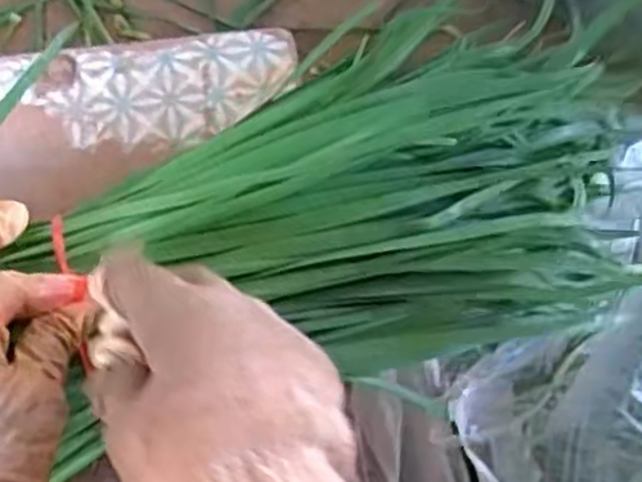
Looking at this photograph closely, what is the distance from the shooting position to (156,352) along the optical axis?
0.280 m

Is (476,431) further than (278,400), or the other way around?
(476,431)

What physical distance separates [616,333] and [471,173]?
260 millimetres

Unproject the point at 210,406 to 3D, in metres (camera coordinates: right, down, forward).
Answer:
(-0.036, 0.053, 0.266)

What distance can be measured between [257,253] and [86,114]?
0.578ft

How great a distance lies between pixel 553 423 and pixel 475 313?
0.652 ft

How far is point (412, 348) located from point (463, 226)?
0.100m

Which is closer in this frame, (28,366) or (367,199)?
(28,366)

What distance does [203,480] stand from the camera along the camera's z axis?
25.7 cm

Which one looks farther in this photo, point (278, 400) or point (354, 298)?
point (354, 298)

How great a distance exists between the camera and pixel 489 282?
441mm

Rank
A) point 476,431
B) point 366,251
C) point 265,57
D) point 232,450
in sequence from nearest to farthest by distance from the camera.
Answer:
1. point 232,450
2. point 366,251
3. point 265,57
4. point 476,431

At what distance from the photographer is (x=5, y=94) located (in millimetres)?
488

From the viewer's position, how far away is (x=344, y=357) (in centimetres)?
44.9

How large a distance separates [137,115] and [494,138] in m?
0.208

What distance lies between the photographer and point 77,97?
1.618 ft

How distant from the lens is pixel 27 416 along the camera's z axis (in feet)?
1.025

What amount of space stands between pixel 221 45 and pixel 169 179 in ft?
0.451

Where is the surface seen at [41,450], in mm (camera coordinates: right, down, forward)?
(-109, 82, 315)

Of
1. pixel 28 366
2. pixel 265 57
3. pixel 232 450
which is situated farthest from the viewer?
pixel 265 57

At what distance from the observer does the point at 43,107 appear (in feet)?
1.604

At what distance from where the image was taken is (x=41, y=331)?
342mm

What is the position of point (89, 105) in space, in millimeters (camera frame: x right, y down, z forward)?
(-142, -83, 493)
